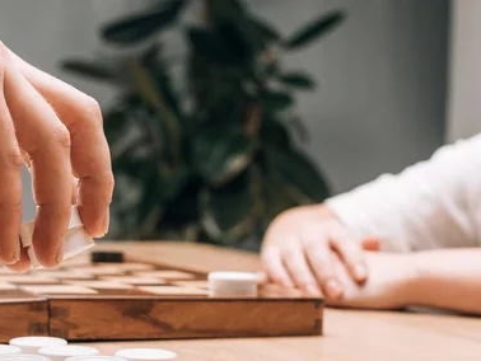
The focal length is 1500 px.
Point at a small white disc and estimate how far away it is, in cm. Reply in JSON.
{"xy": [70, 239], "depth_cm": 75.1}
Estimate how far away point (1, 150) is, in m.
0.683
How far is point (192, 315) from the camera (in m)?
0.832
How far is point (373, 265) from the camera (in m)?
1.013
